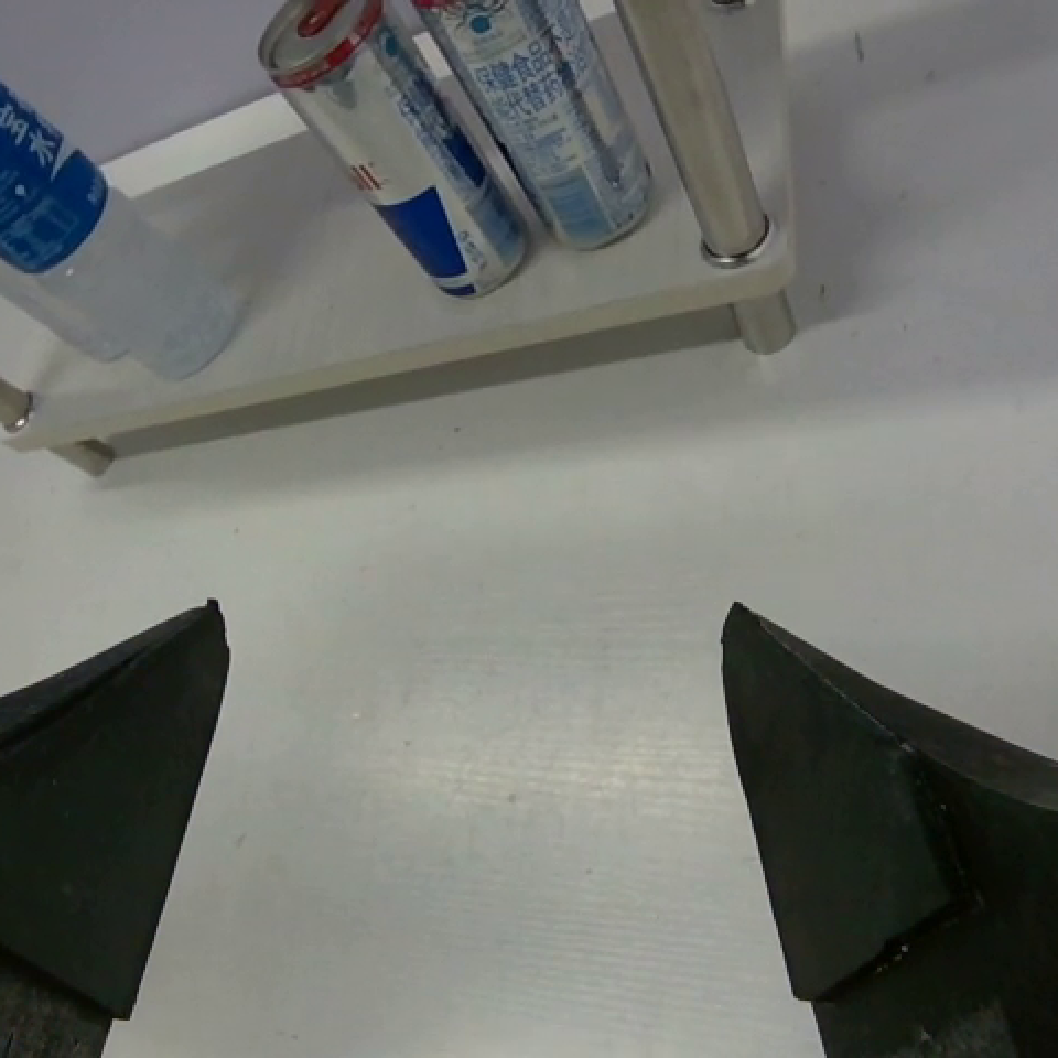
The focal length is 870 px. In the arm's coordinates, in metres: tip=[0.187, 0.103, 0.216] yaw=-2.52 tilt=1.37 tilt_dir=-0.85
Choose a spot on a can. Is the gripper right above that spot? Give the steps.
Can: pixel (338, 56)
Going straight down, the gripper lands at: (756, 812)
Gap right in the picture ≈ -0.072 m
Gap up in the picture ≈ 0.235 m
Picture right, in the arm's axes = (cos(yaw), sin(yaw)) = (cos(-2.52), sin(-2.52)) = (-0.813, -0.582)
Picture up, in the arm's axes = (-sin(yaw), cos(yaw)) = (0.582, -0.813)
Move = gap right × picture right + gap up × picture up = -0.072 × (-0.813, -0.582) + 0.235 × (0.582, -0.813) = (0.195, -0.149) m
Target = tip + move = (0.187, 0.103) + (0.195, -0.149) = (0.382, -0.046) m
Distance to move = √(0.195² + (-0.149)²) = 0.245 m
Lined up (within 0.02 m)? 0.245 ≥ 0.02, so no
